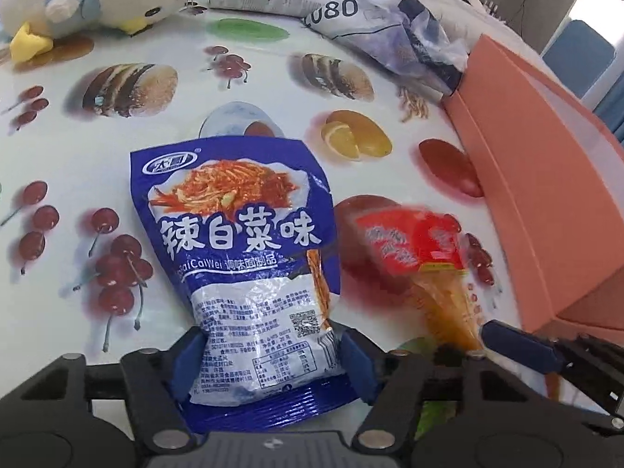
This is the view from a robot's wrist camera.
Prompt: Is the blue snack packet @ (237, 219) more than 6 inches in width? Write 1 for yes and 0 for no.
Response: 0

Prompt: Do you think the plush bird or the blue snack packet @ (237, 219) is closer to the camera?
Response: blue snack packet

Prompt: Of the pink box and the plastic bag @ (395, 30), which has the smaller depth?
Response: pink box

